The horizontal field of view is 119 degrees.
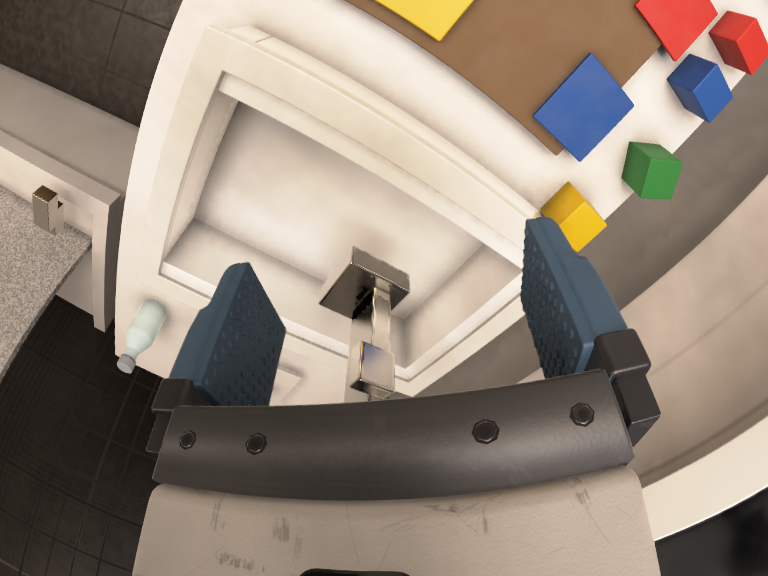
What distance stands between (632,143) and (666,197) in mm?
81

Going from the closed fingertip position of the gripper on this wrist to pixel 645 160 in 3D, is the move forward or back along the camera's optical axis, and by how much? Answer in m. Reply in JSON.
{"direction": "forward", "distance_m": 0.213}

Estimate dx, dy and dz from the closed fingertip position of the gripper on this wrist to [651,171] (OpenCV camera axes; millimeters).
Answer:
(314, -135, 211)

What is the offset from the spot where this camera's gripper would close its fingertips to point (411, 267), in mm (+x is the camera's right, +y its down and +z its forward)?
(35, -26, 375)

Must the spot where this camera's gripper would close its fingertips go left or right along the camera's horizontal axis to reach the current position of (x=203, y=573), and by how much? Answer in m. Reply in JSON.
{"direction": "left", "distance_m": 0.034}

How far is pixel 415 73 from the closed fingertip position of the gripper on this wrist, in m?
0.308

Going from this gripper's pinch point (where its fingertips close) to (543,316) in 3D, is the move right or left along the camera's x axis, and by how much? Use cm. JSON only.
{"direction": "right", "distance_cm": 4.5}

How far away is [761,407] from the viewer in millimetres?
238

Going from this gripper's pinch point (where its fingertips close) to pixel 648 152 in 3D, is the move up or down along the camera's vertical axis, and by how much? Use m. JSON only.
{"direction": "up", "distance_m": 0.161}

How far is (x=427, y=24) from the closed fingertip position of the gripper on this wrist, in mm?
287

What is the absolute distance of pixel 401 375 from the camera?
20.50 inches

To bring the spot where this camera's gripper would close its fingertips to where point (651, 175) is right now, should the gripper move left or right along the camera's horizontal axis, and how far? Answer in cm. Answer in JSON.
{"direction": "right", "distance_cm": 31.6}

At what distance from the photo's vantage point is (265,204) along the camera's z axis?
43.9cm

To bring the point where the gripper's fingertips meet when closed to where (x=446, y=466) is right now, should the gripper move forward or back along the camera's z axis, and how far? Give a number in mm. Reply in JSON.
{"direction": "back", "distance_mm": 76}

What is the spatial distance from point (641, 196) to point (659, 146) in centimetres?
8.2

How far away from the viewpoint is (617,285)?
0.637 meters

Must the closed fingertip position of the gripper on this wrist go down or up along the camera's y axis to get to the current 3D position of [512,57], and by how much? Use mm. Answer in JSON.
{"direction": "up", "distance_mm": 226}

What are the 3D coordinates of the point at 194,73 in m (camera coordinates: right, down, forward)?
(-0.153, -0.174, 0.237)

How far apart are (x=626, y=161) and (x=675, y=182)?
0.234ft

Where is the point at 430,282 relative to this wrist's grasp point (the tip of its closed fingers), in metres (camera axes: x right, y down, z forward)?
(0.064, -0.005, 0.393)
